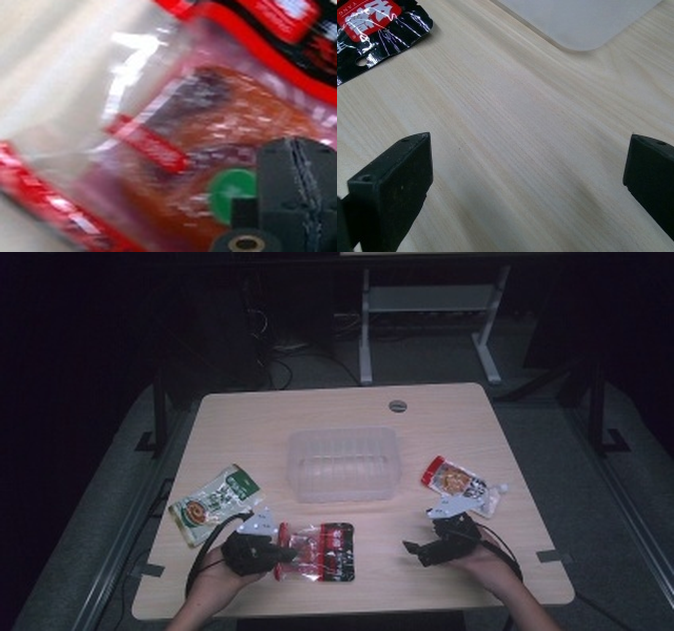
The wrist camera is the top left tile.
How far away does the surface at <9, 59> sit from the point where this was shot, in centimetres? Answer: 17.6 cm from the camera.
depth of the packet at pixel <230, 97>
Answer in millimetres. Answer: It's about 147 mm away.
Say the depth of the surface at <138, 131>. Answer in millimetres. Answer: Roughly 148 mm.
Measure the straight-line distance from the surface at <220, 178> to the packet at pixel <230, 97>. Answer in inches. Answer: It comes to 1.3 in.
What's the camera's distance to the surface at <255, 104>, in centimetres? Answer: The camera is 14.5 cm from the surface at <255, 104>.
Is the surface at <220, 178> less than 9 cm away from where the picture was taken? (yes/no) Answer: No
